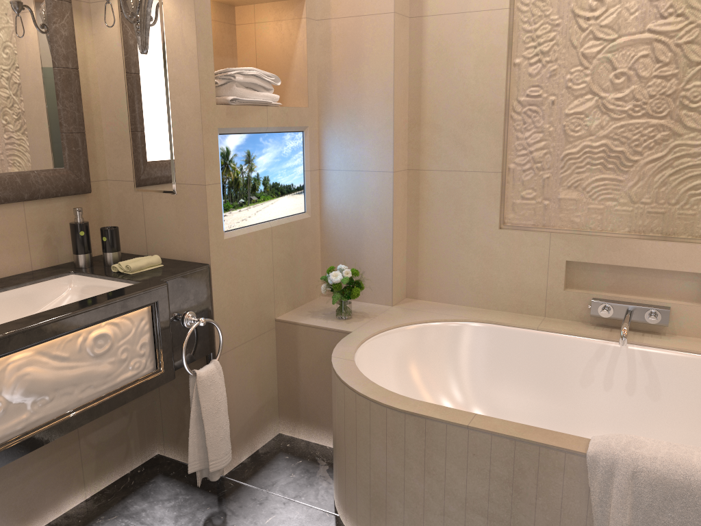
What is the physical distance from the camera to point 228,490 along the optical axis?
89.8 inches

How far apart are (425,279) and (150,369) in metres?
1.33

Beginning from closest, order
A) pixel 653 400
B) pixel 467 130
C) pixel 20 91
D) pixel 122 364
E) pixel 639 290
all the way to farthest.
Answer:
pixel 122 364, pixel 20 91, pixel 653 400, pixel 639 290, pixel 467 130

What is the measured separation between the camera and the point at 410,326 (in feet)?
8.23

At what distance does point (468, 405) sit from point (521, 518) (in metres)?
0.86

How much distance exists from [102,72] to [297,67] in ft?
2.63

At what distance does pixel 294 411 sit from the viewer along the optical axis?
2.63 meters

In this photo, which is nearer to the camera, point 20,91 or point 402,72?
point 20,91

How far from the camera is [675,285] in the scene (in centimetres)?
234

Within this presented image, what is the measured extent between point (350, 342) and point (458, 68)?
1.22 meters

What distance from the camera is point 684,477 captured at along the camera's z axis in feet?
4.55

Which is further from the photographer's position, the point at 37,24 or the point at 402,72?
the point at 402,72

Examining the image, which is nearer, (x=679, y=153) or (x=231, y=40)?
(x=679, y=153)

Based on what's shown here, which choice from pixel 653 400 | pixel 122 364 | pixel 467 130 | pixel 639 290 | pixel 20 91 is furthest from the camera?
pixel 467 130

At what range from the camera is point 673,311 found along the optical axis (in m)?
2.33

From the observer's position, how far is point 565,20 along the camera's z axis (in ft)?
7.62

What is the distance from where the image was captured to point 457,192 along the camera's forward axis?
263 centimetres

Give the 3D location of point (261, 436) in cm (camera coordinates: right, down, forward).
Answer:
(-38, 74, 258)

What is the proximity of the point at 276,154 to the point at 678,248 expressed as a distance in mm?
1601

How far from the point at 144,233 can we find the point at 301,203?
2.32ft

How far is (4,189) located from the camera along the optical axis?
195 cm

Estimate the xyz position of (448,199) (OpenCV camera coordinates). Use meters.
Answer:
(0.43, -0.28, 2.66)

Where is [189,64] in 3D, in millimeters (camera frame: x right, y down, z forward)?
(-541, -670, 2045)
